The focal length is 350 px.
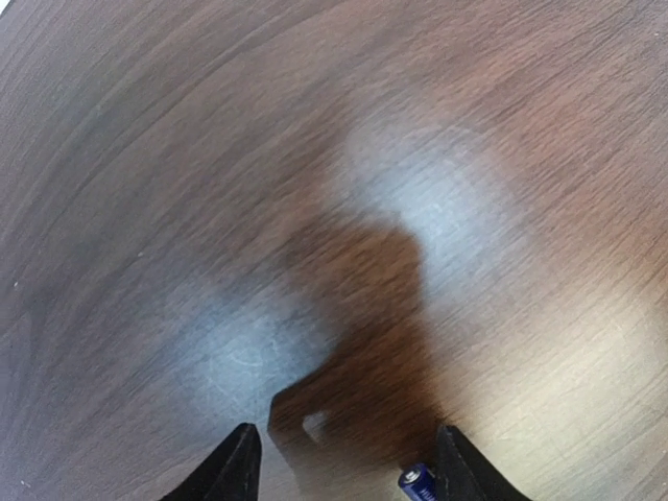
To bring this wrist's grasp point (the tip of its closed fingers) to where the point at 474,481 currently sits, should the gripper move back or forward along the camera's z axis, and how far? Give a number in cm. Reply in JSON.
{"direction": "back", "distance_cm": 3.2}

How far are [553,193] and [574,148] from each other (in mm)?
17

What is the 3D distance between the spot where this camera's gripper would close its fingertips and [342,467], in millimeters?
14

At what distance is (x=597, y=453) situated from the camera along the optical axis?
8.5cm

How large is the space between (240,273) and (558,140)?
4.07 inches

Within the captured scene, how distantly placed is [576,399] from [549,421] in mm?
11

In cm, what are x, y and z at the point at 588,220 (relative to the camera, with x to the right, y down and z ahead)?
(7.2, -1.2, 8.5)

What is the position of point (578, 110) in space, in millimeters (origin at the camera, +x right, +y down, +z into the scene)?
(72, -46, 84)

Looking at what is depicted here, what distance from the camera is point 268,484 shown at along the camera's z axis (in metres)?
0.10

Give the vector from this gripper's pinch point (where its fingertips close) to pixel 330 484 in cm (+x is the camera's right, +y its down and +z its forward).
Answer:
(-0.5, 2.1, 0.7)

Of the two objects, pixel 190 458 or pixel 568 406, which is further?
pixel 190 458

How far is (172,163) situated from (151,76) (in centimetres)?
4.0

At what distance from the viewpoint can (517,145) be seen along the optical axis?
0.09 metres

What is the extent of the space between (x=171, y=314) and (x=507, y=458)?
119 millimetres

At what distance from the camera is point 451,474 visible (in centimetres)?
7.5

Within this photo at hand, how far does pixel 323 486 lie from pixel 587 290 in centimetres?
10.4

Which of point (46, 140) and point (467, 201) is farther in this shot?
point (46, 140)

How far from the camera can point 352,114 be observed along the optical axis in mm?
95

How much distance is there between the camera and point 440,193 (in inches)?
3.63

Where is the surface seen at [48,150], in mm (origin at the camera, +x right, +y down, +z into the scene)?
(-135, -51, 117)

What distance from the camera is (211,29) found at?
102 mm

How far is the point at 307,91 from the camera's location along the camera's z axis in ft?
0.32

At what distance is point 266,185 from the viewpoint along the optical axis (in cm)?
10.0

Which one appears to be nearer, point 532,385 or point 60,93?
point 532,385

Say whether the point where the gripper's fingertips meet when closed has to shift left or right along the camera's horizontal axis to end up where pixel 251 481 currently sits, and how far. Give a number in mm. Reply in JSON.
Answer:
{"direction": "left", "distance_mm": 27}
